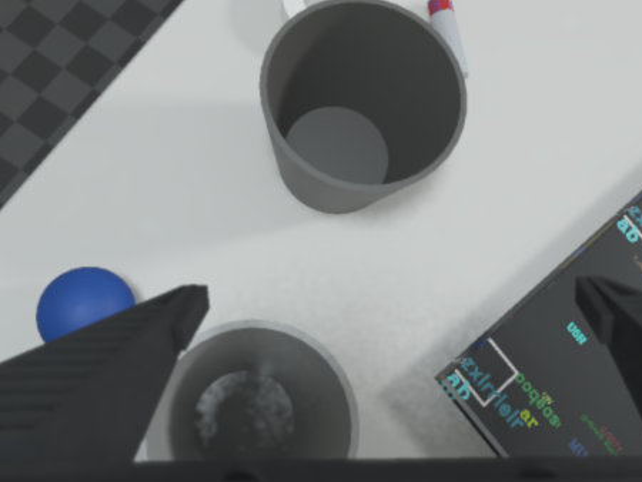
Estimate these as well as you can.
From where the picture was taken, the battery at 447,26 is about 0.398 metres away.
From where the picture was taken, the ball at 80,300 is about 0.313 metres away.
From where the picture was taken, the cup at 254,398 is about 0.351 metres away.
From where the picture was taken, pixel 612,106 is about 0.417 metres away.
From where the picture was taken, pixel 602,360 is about 0.360 metres away.
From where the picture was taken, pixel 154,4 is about 1.040 metres away.
